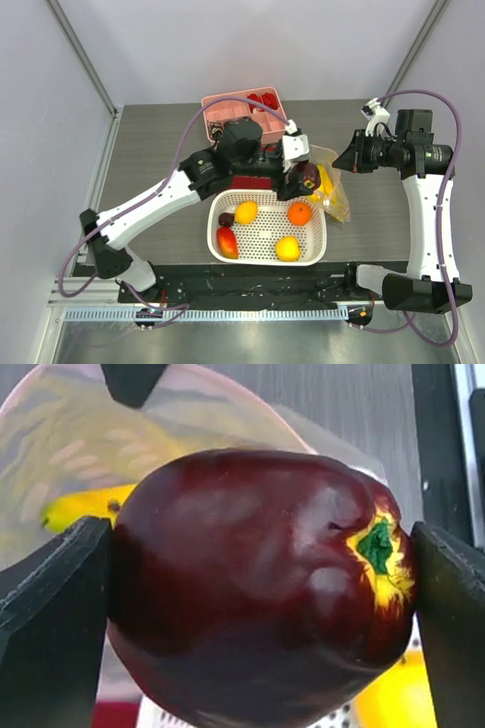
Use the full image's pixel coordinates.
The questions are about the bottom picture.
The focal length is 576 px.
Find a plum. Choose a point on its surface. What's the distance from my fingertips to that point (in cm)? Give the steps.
Where the fingertips would meet: at (262, 532), depth ~ 14.9 cm
Plum: at (254, 613), depth ~ 11.6 cm
Forward = object depth - fingertip depth = 11.6 - 14.9 = -3.3 cm
Right of the fingertips ~ -0.1 cm
Down from the fingertips ~ 1.2 cm
Distance = sqrt(forward**2 + right**2 + down**2) = sqrt((-3.3)**2 + (-0.1)**2 + 1.2**2) = 3.5 cm
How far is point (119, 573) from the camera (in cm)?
13.2
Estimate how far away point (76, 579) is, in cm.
11.1
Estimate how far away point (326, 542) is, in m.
0.12
